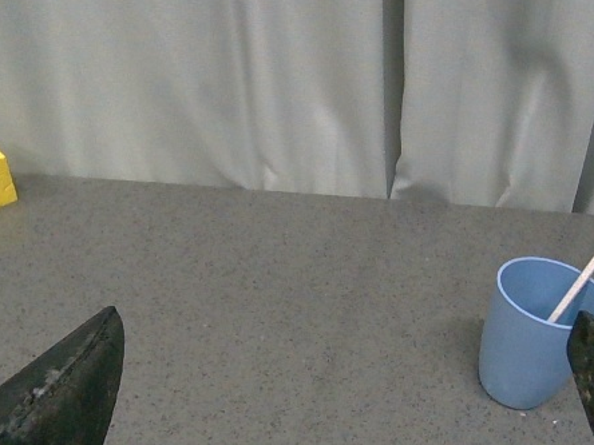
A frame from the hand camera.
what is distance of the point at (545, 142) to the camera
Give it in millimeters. 625 mm.
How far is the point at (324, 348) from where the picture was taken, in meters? It's 0.463 m away.
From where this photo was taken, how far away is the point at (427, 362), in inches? 17.7 in or so.
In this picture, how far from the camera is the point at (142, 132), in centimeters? It's roughly 66.3 cm from the lens.
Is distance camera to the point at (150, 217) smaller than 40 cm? no
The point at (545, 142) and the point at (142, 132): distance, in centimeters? About 48.4 cm.
